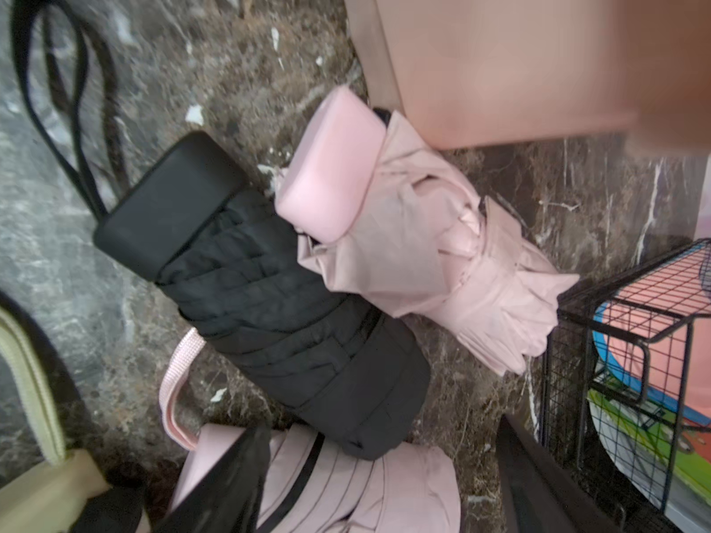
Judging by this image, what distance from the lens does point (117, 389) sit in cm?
13.4

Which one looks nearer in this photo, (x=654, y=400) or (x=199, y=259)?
(x=199, y=259)

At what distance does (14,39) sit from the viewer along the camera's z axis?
104 mm

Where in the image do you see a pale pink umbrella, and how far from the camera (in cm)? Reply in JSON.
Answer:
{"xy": [429, 259], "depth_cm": 10.7}

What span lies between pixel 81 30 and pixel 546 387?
14.65 inches

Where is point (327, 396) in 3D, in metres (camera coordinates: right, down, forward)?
(-0.012, 0.053, 0.130)

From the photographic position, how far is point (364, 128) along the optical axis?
0.354 ft

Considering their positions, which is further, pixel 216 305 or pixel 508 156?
pixel 508 156

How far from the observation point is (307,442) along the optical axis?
155 millimetres

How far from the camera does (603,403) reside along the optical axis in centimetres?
29.2

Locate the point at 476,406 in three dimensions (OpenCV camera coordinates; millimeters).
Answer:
(99, 107, 239)

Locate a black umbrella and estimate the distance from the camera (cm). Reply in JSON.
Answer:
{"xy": [277, 300], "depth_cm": 11.7}

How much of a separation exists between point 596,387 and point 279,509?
31.9 centimetres

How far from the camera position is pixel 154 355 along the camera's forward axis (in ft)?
0.45

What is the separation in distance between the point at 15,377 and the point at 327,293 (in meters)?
0.12

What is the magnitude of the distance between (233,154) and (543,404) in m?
0.33

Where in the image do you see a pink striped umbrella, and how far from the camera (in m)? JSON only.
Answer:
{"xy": [359, 493], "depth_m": 0.153}

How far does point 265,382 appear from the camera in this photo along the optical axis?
0.409ft

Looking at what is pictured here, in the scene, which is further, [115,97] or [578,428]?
[578,428]

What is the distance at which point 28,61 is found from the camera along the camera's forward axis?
10.6 centimetres
